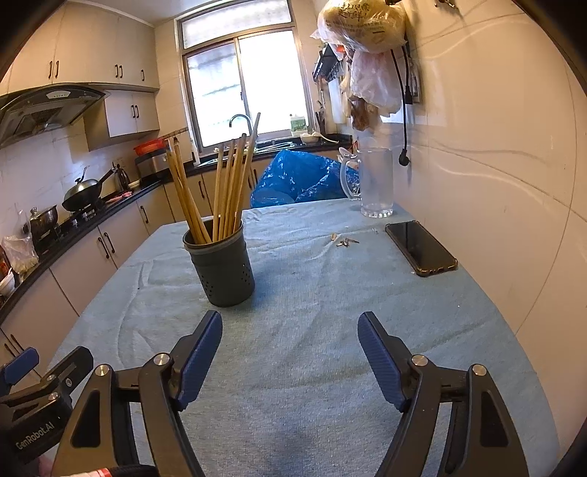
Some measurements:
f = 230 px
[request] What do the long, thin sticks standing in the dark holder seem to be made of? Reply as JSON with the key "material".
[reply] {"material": "wood"}
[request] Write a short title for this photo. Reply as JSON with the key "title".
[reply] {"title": "Robot Gripper at a Kitchen Table"}
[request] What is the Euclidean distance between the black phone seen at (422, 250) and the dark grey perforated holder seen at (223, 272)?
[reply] Just about 12.1 inches.
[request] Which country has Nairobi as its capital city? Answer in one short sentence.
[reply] Nairobi is the capital of Kenya.
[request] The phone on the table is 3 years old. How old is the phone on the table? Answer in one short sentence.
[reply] The phone is 3 years old.
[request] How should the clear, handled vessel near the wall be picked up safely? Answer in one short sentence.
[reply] Grip it firmly by the handle and keep it upright, since it could break if dropped.
